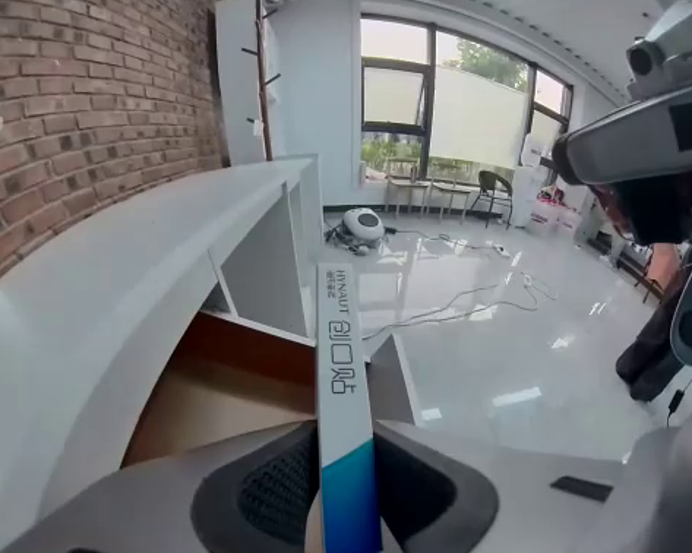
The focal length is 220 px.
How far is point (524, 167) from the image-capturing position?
2461 millimetres

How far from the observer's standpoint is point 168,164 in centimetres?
77.6

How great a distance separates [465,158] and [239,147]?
2979 millimetres

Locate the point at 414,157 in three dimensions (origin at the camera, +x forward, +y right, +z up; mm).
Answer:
(2794, 909, 1617)

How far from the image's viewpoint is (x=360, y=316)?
115.9 centimetres

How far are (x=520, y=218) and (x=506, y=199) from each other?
32.0cm

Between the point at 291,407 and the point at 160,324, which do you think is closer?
the point at 160,324

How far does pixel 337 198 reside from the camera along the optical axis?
271.0 centimetres

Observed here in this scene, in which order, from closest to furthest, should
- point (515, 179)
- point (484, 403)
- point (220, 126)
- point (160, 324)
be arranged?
point (160, 324)
point (484, 403)
point (220, 126)
point (515, 179)

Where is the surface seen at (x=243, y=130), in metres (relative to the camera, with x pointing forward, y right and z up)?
(1.244, -0.637, 0.951)

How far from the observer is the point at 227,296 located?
9.64 inches

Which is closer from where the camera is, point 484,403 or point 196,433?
point 196,433

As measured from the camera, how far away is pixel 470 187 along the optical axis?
112.09 inches

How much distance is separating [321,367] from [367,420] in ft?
0.11

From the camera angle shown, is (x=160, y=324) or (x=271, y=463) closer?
(x=271, y=463)

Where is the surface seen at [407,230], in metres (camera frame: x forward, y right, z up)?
(2.268, 0.634, 0.488)

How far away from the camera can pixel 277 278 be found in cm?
81.9

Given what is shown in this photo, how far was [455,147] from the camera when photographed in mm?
2768

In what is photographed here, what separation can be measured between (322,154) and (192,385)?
2700 mm

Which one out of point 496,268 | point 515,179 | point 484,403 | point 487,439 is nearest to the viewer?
point 487,439

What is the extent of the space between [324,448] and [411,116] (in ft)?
11.21

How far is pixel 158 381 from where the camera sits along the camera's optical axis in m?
0.21

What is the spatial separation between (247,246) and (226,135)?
1.07 meters
